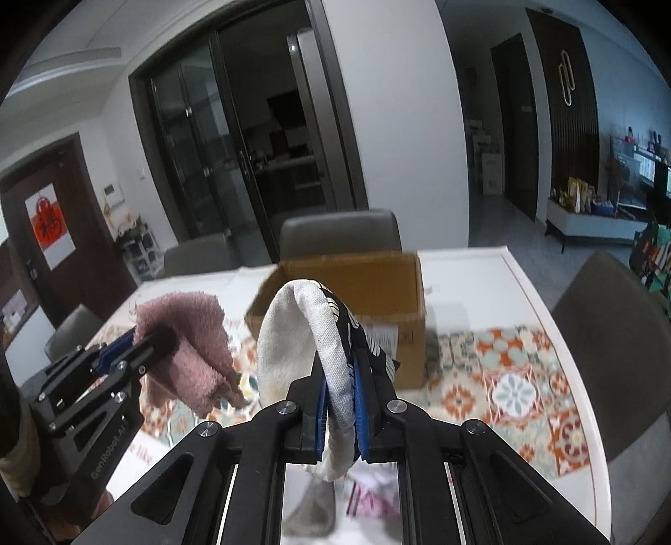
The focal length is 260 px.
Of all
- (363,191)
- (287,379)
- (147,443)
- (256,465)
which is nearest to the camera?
(256,465)

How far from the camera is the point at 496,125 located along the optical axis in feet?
7.858

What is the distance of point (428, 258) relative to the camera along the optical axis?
629mm

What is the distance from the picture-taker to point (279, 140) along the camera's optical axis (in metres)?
3.286

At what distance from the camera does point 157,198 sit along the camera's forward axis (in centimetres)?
157.9

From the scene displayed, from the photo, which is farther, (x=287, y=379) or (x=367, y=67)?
(x=367, y=67)

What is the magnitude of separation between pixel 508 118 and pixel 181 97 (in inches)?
131.31

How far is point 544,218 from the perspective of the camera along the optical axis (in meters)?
1.859

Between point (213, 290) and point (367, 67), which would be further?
point (367, 67)

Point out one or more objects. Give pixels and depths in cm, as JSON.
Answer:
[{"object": "open cardboard box", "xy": [377, 276], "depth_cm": 41.0}, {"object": "tiled-pattern runner", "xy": [516, 377], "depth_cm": 31.2}, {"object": "white cloth", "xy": [285, 336], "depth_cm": 13.5}]

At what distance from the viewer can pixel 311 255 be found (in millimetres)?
759

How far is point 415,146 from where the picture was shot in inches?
45.57

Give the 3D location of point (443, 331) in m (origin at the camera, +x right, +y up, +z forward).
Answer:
(0.185, -0.075, 0.428)

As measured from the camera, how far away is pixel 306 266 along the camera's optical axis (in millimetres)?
427

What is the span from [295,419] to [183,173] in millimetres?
2105

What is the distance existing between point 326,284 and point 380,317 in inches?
7.14

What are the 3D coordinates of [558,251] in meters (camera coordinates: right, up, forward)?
(1.906, 0.324, 1.633)

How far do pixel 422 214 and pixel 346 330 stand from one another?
1.426 m
